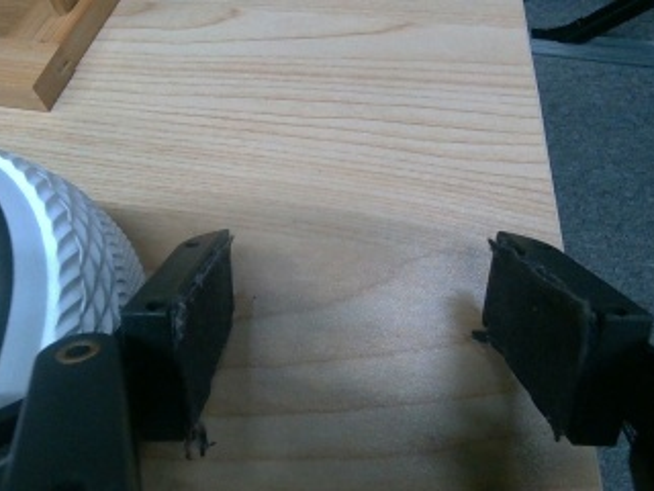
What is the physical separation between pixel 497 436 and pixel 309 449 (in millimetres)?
40

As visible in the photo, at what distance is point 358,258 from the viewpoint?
0.116 metres

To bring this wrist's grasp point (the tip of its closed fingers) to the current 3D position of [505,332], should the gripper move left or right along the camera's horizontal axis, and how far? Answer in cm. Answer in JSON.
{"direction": "right", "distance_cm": 2.8}

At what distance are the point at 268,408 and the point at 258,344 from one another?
15 millimetres

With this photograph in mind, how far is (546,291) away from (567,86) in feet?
3.671

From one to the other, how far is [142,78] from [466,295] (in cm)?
12.5

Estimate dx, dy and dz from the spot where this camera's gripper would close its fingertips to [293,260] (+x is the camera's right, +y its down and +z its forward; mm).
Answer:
(-15, -4, 3)

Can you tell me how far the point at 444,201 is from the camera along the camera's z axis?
0.411 feet

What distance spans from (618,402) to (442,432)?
0.039 m

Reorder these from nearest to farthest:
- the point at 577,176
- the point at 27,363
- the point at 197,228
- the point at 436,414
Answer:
the point at 27,363, the point at 436,414, the point at 197,228, the point at 577,176

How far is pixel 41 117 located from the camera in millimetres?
139

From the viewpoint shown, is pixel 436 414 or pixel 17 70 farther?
pixel 17 70

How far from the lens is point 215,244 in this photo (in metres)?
0.086

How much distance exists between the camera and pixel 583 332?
0.064 metres

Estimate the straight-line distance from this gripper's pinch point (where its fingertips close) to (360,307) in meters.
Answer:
0.008

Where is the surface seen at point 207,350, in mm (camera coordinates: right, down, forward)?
(-21, 18, 76)

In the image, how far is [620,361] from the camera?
0.209 feet

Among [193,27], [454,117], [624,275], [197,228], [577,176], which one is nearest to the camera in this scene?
[197,228]

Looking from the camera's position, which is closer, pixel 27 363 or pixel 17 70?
pixel 27 363

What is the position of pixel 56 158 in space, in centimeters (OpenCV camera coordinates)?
(-8.2, -2.6, 13.1)

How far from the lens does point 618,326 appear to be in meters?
0.062

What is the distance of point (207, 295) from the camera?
77mm

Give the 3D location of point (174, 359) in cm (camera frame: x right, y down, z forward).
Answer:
(-2.2, 1.6, 6.3)

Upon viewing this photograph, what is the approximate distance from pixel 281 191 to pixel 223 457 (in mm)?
69

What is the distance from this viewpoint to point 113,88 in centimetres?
14.5

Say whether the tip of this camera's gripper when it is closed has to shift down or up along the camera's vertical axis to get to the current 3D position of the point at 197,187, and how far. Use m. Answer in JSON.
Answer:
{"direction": "up", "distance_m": 0.025}
